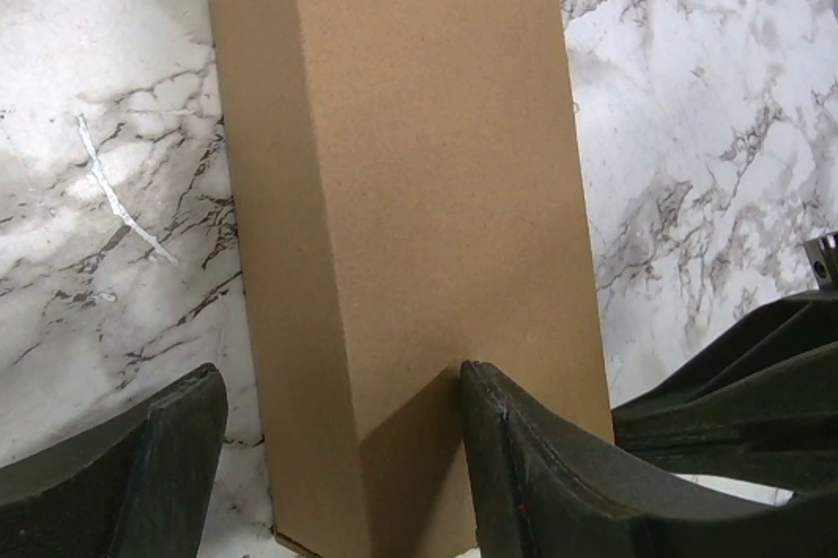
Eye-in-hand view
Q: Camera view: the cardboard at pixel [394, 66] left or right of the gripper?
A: Right
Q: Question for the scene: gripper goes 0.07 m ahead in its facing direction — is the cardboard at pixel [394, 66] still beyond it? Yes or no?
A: No
